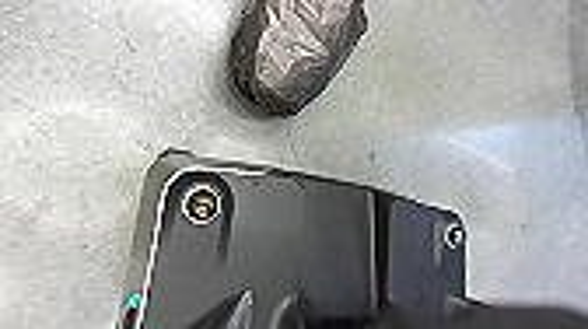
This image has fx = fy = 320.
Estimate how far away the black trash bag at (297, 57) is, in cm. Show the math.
Physical size ≈ 23.0 cm
Endpoints: (232, 57), (344, 57)
Apparent size = 344 − 232 = 112 px
Depth = focal length × physical size ÷ apparent size = 320 × 23.0 ÷ 112 = 65.7 cm
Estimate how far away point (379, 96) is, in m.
0.99
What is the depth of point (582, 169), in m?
1.60
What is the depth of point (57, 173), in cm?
64.0
